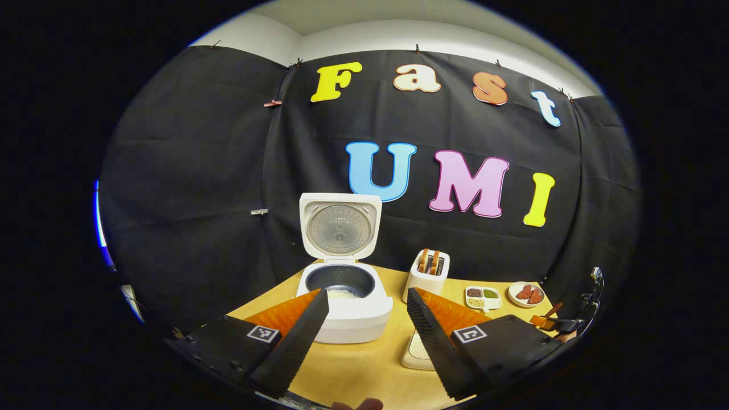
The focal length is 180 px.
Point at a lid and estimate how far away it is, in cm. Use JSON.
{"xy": [340, 215], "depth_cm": 52.8}
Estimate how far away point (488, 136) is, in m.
0.61
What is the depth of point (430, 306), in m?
0.11
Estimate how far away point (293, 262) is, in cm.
105.4
